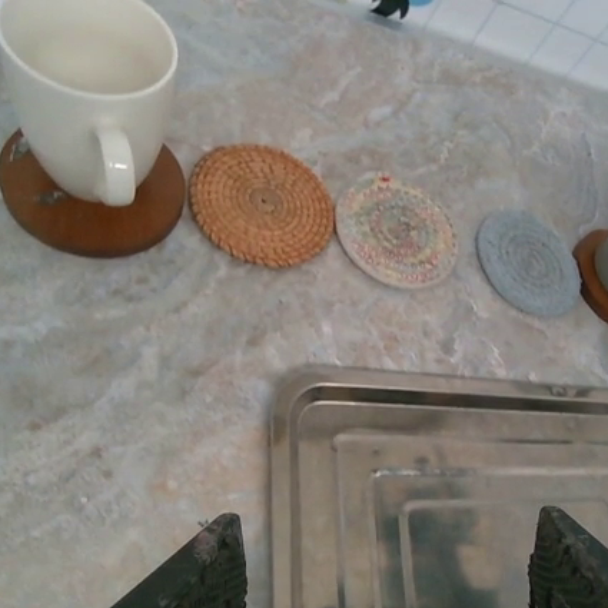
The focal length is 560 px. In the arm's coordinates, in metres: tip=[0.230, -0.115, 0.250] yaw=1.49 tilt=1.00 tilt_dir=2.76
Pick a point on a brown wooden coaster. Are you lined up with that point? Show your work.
Brown wooden coaster: at (79, 228)
Going straight down, the gripper lands at: (198, 593)
Gap right in the image ~ -0.100 m
Gap up in the image ~ 0.204 m
Image right, in the arm's axes = (cos(yaw), sin(yaw)) = (cos(1.49), sin(1.49)) = (0.081, 0.997)
Image up, in the arm's axes = (-sin(yaw), cos(yaw)) = (-0.997, 0.081)
Move = gap right * image right + gap up * image up = -0.100 * (0.081, 0.997) + 0.204 * (-0.997, 0.081) = (-0.211, -0.083) m
Goal = tip + move = (0.230, -0.115) + (-0.211, -0.083) = (0.019, -0.198) m
Length of the move = sqrt((-0.211)**2 + (-0.083)**2) = 0.227 m
Lined up (within 0.02 m)? 0.227 >= 0.02, so no
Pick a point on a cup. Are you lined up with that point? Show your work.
Cup: at (89, 65)
Going straight down, the gripper lands at: (198, 593)
Gap right in the image ~ -0.108 m
Gap up in the image ~ 0.277 m
Image right, in the arm's axes = (cos(yaw), sin(yaw)) = (cos(1.49), sin(1.49)) = (0.081, 0.997)
Image up, in the arm's axes = (-sin(yaw), cos(yaw)) = (-0.997, 0.081)
Move = gap right * image right + gap up * image up = -0.108 * (0.081, 0.997) + 0.277 * (-0.997, 0.081) = (-0.285, -0.085) m
Goal = tip + move = (0.230, -0.115) + (-0.285, -0.085) = (-0.055, -0.200) m
Length of the move = sqrt((-0.285)**2 + (-0.085)**2) = 0.297 m
Lined up (within 0.02 m)? 0.297 >= 0.02, so no
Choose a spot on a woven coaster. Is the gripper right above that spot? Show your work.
Woven coaster: at (261, 203)
Going straight down, the gripper lands at: (198, 593)
Gap right in the image ~ 0.009 m
Gap up in the image ~ 0.262 m
Image right, in the arm's axes = (cos(yaw), sin(yaw)) = (cos(1.49), sin(1.49)) = (0.081, 0.997)
Image up, in the arm's axes = (-sin(yaw), cos(yaw)) = (-0.997, 0.081)
Move = gap right * image right + gap up * image up = 0.009 * (0.081, 0.997) + 0.262 * (-0.997, 0.081) = (-0.260, 0.030) m
Goal = tip + move = (0.230, -0.115) + (-0.260, 0.030) = (-0.030, -0.085) m
Length of the move = sqrt((-0.260)**2 + 0.030**2) = 0.262 m
Lined up (within 0.02 m)? 0.262 >= 0.02, so no
